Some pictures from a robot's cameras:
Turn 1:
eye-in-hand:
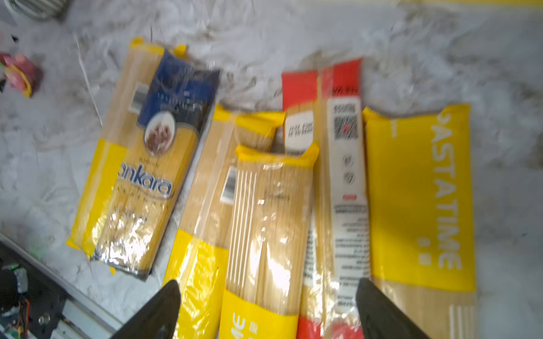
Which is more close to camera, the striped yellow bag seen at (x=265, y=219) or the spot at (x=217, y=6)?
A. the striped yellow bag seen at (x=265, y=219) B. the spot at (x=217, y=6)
A
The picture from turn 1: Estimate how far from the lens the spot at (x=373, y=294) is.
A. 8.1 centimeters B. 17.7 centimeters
A
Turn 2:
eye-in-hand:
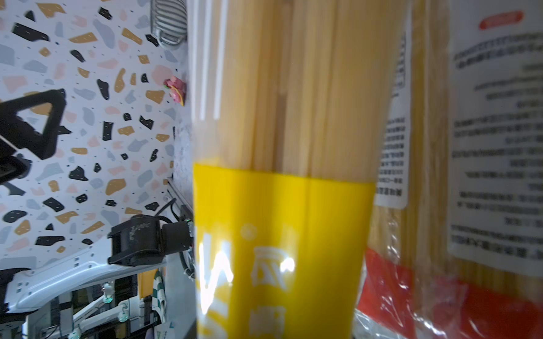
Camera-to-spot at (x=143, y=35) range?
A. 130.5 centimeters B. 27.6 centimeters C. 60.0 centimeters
C
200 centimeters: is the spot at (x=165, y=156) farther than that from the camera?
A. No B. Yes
A
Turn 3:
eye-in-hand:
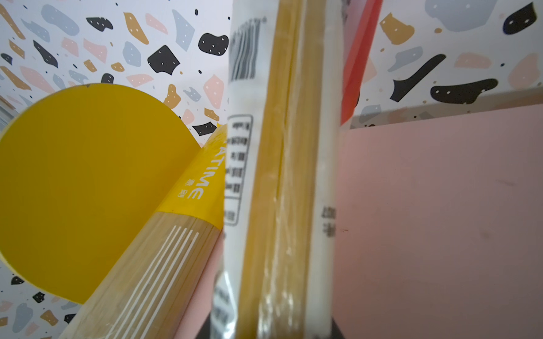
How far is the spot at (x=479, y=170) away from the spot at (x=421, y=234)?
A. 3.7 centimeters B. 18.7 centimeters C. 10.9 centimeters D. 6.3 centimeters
D
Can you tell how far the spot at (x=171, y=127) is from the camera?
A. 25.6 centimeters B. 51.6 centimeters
A
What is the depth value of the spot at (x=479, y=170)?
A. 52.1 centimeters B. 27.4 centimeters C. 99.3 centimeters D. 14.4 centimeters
D
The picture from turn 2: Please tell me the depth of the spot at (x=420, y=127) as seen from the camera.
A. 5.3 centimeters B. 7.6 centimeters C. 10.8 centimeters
C
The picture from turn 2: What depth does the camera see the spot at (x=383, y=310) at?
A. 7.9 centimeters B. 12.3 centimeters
B
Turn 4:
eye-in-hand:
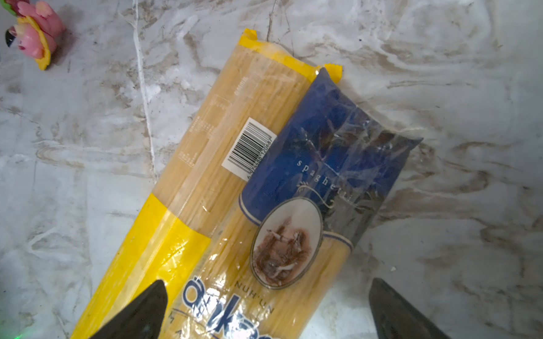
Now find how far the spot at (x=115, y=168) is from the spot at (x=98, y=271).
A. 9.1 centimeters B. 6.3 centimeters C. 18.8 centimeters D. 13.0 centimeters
A
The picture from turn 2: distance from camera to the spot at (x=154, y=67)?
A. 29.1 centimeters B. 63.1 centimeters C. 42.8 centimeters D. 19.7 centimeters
B
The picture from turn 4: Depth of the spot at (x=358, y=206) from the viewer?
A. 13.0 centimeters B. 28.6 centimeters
A
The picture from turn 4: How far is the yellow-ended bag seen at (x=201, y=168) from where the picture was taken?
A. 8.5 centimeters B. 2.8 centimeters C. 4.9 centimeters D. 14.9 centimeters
D
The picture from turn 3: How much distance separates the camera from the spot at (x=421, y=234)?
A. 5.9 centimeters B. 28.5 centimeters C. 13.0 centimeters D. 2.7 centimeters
C
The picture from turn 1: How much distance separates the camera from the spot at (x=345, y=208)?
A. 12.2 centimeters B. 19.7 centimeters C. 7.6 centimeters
B
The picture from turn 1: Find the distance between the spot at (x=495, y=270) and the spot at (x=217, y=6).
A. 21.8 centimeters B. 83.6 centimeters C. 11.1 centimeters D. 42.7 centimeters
D
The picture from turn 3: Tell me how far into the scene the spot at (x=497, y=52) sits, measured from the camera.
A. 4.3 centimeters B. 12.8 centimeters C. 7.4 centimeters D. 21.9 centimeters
D
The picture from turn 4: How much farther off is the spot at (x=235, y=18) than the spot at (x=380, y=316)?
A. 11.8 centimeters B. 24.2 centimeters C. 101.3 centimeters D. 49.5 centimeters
A
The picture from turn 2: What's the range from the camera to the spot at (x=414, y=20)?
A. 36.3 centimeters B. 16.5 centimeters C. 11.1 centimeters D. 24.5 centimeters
C
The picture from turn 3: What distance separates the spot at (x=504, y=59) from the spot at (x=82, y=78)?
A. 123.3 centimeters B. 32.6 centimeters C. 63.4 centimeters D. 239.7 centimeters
C
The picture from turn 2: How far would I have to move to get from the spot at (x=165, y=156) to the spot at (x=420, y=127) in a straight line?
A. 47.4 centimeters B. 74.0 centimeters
B
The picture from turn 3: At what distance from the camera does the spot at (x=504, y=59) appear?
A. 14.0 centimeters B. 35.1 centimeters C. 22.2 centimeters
C
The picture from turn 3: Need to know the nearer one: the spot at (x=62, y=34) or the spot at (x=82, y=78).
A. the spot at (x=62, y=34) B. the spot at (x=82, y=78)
A
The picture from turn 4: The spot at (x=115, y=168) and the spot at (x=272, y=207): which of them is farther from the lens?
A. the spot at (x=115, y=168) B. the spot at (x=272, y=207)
A
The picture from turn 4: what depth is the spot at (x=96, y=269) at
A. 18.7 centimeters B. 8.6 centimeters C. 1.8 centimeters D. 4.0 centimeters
A
